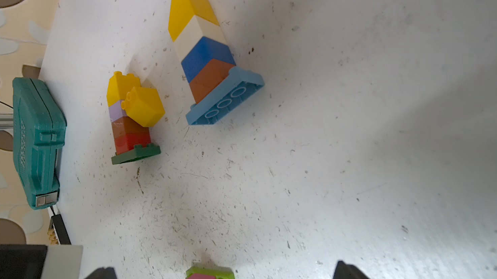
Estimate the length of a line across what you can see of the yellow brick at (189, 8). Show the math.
Real size: about 3.6 cm
Edges: (169, 16), (208, 1)
Size in pixels = sqrt((208 - 169)^2 + (16 - 1)^2) = 42 px
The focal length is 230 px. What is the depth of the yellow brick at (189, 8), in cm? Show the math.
Depth = focal length * real size / size in pixels = 230 * 3.6 / 42 = 19.7 cm
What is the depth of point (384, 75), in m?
0.133
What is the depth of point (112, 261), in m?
0.393
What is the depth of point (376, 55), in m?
0.135
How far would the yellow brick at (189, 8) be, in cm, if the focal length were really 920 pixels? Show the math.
Depth = focal length * real size / size in pixels = 920 * 3.6 / 42 = 78.9 cm
